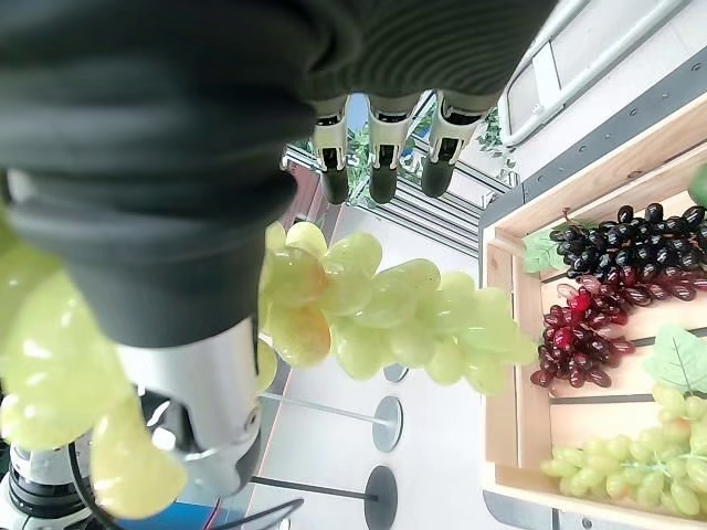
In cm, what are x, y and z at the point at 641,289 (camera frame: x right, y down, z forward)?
(32.4, 0.8, 37.1)

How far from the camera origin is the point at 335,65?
2.60 inches

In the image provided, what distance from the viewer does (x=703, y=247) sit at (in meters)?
0.34

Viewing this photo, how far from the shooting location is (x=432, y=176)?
177 millimetres

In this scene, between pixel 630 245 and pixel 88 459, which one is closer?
pixel 88 459

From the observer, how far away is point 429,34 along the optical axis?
6.8cm

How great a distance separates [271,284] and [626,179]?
467 millimetres

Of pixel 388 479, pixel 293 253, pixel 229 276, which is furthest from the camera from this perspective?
pixel 388 479

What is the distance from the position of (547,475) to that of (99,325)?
1.471 feet

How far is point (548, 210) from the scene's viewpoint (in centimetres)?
46.2

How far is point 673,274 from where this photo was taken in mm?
346

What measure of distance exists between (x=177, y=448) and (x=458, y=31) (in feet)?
0.34

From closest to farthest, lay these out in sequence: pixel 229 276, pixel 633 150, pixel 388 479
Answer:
pixel 229 276, pixel 633 150, pixel 388 479

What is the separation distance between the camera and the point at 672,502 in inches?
9.94

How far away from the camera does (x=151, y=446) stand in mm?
109

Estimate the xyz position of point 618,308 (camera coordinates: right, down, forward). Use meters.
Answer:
(0.315, 0.030, 0.392)

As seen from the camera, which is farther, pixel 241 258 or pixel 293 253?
pixel 293 253

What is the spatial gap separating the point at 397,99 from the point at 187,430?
0.416 feet

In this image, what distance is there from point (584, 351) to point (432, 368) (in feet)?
1.17

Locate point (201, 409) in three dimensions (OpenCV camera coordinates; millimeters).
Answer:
(-28, 26, 72)

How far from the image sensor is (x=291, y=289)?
110mm

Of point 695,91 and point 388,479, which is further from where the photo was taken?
point 388,479

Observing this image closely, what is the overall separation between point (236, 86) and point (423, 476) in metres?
1.50
